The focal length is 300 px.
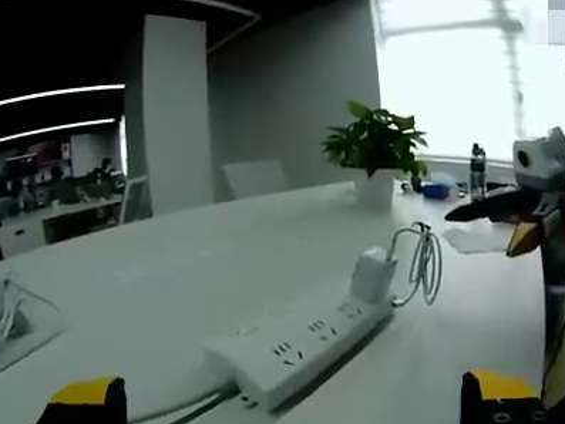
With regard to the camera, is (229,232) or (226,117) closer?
(229,232)

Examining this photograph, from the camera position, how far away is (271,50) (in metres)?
3.145

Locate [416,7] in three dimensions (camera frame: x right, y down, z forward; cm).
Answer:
(112.7, -180.3, 197.5)

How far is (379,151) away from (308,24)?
8.309 ft

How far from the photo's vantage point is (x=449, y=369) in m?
0.211

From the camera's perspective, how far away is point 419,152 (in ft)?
7.569

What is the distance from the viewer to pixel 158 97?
8.539 ft

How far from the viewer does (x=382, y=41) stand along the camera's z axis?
2291mm

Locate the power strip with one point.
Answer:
[302,342]

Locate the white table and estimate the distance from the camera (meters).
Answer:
(174, 268), 0.515 meters

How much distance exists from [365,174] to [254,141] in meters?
2.752

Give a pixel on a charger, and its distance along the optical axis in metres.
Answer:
(370, 273), 0.299 metres

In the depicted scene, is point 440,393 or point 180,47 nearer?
point 440,393

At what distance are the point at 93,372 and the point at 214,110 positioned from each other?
426.3 centimetres

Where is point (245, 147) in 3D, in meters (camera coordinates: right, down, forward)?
(-0.465, -0.822, 3.733)

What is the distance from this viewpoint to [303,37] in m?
2.792

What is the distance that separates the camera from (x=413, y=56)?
213.2cm

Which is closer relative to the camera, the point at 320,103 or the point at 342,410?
the point at 342,410

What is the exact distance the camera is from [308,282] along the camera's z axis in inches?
16.77

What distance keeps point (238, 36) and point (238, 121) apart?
120.2 centimetres
